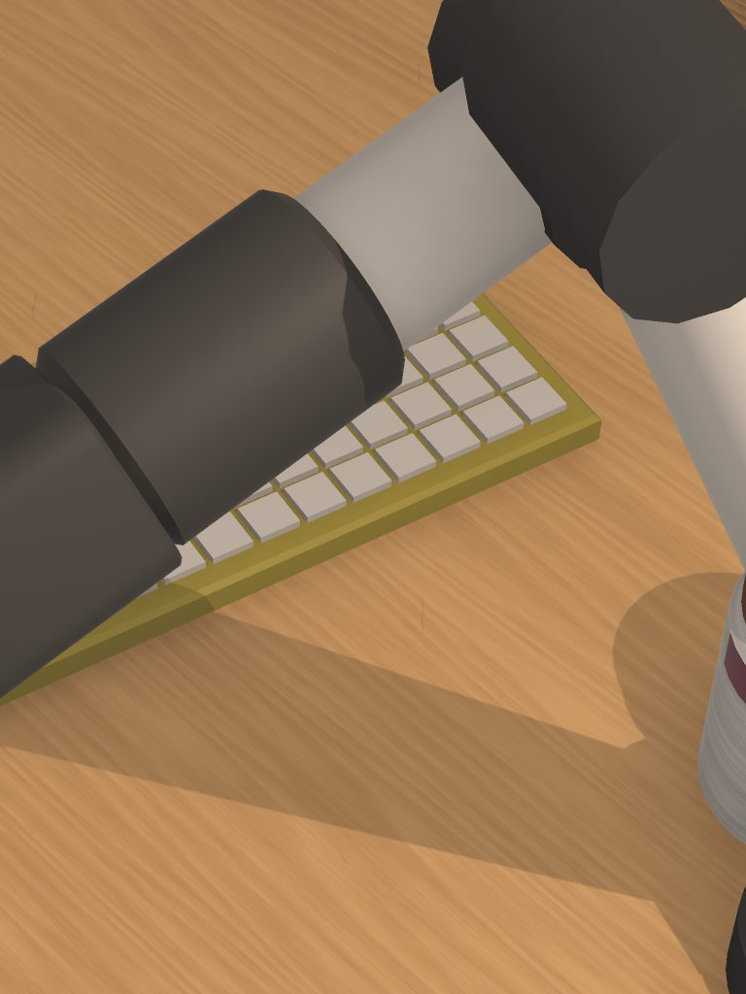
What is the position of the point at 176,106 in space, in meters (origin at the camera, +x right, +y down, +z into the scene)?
(-0.081, -0.162, 1.133)

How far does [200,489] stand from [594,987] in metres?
0.346

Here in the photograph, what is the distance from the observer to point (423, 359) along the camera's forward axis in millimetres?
1013

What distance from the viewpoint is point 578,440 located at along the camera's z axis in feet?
3.289

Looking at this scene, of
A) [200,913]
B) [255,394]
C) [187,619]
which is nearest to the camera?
[255,394]

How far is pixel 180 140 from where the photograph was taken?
3.668 feet

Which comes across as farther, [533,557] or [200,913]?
[533,557]

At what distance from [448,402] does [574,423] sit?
0.154 ft

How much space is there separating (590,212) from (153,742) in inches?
17.18

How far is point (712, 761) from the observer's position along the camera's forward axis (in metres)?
0.881

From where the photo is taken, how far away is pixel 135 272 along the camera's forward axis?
1.064m

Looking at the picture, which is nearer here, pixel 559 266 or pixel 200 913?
pixel 200 913

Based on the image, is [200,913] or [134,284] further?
[200,913]

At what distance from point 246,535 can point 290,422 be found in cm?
38.9

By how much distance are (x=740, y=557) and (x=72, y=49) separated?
576mm

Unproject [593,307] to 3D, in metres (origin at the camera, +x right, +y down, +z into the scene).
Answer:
(0.085, -0.074, 1.060)

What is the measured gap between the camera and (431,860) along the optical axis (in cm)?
88.2

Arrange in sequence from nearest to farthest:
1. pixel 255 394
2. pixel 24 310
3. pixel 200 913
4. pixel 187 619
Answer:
pixel 255 394 < pixel 200 913 < pixel 187 619 < pixel 24 310

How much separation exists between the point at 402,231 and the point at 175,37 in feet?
2.030

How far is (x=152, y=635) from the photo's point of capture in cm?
93.6

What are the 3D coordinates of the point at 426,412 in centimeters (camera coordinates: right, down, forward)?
(2.0, -3.1, 99.5)

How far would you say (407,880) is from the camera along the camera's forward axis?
87.6cm

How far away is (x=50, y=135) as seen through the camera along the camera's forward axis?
1.117 m
